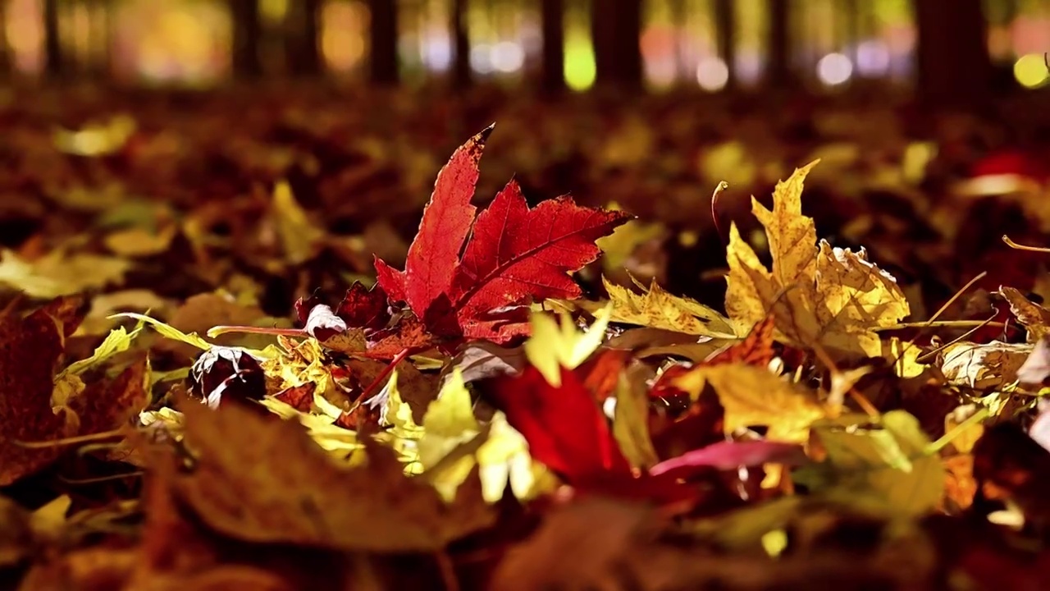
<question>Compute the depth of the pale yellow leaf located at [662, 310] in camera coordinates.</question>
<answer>579mm</answer>
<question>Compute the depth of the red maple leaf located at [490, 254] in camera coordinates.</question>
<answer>586mm</answer>
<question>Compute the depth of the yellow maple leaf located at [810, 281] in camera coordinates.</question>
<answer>560mm</answer>
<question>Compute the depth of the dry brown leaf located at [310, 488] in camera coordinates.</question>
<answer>453mm</answer>
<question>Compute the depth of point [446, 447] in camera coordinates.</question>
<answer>491mm</answer>
